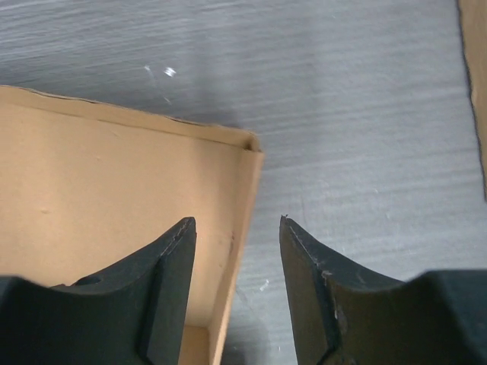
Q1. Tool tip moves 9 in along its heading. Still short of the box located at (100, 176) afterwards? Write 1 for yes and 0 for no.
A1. 0

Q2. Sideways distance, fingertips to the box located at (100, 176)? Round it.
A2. 5 in to the left

